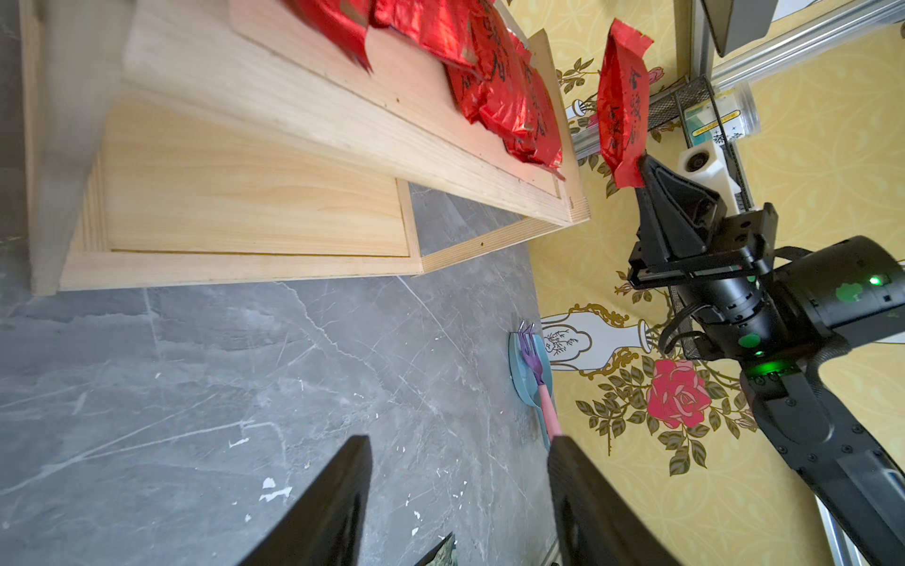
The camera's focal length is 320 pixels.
What direction, left or right, puts the gripper in line with the red bag at pixel (623, 93)?
right

Which direction, up or down in its own view, must the hand go to point right at the red bag at pixel (623, 93)?
up

